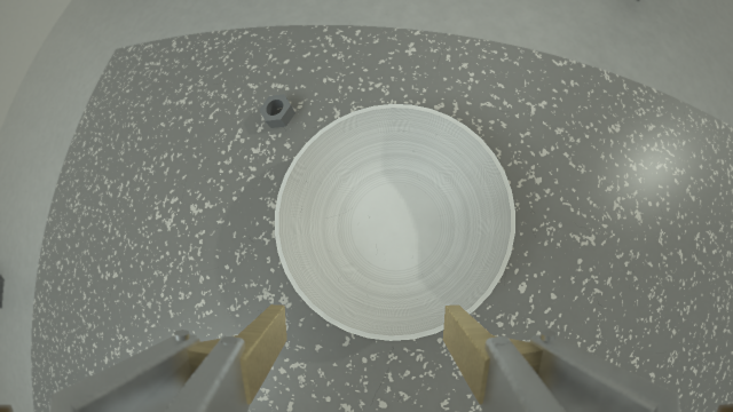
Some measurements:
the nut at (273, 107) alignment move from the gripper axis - 82 mm left, 130 mm up.
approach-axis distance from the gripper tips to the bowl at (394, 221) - 118 mm.
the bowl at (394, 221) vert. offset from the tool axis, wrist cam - 31 mm up.
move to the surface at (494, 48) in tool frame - 122 mm right, 190 mm up, 152 mm forward.
